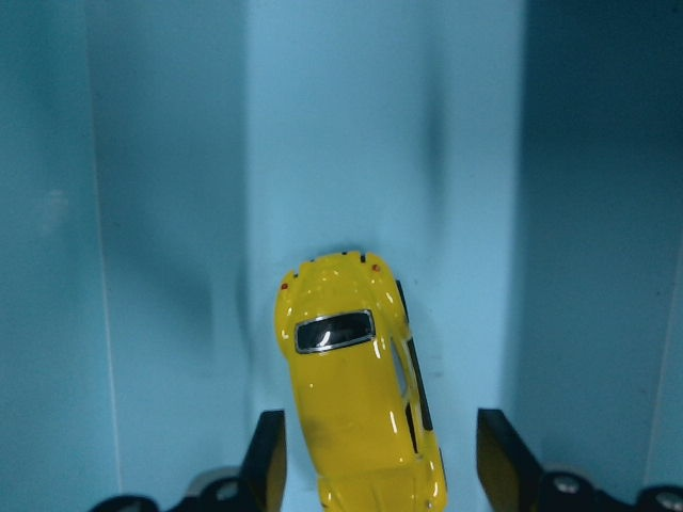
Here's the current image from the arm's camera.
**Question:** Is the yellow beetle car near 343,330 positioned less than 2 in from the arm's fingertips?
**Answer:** Yes

